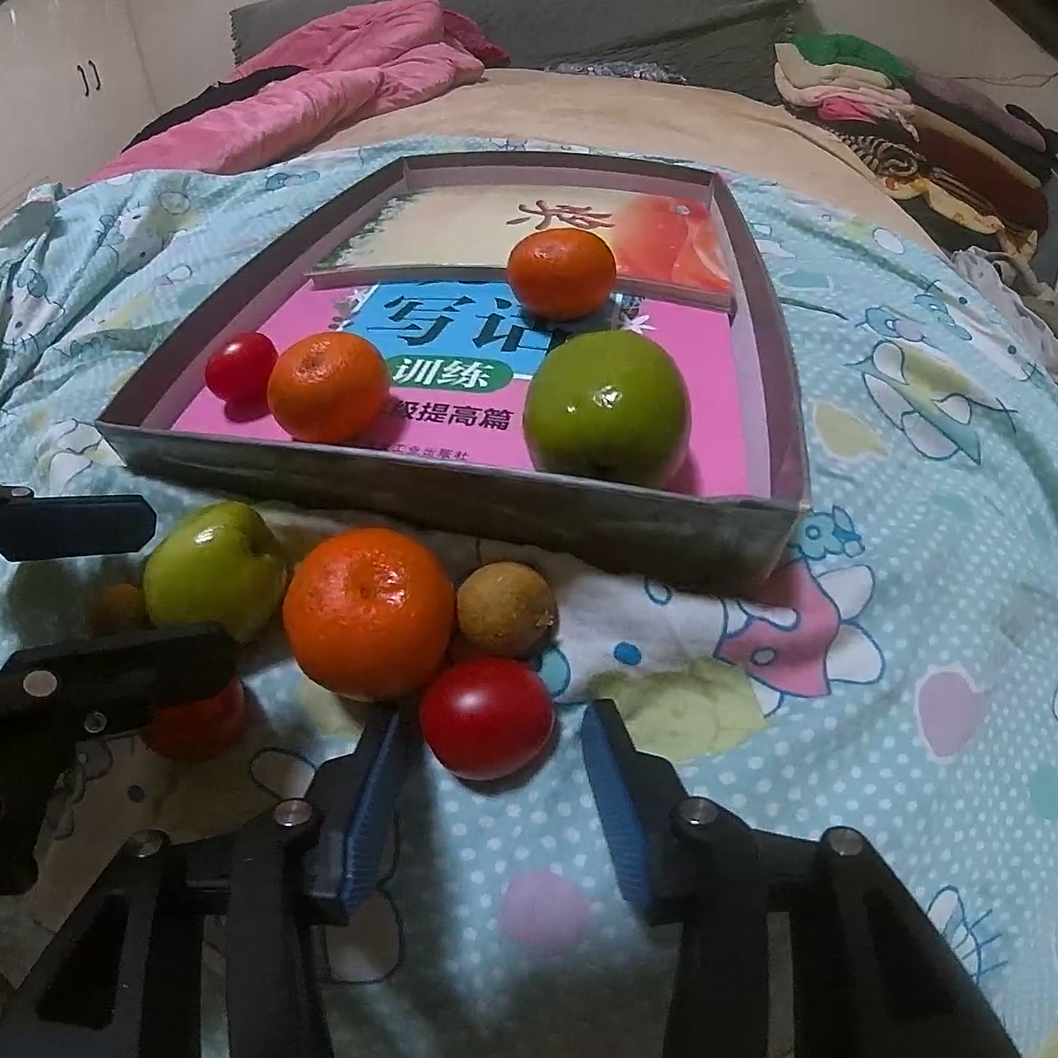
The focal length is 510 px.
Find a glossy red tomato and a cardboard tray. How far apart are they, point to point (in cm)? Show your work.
Glossy red tomato: pixel (487, 718), depth ≈ 10.7 cm
Cardboard tray: pixel (471, 500), depth ≈ 11.6 cm
Offset across the image ≈ 4.8 cm
Depth offset = 11.6 - 10.7 = 0.9 cm
Distance = √(offset across the image² + depth offset²) = √(4.8² + 0.9²) = 4.9 cm
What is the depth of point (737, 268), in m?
0.184
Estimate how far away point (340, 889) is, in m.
0.063
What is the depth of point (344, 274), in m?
0.209
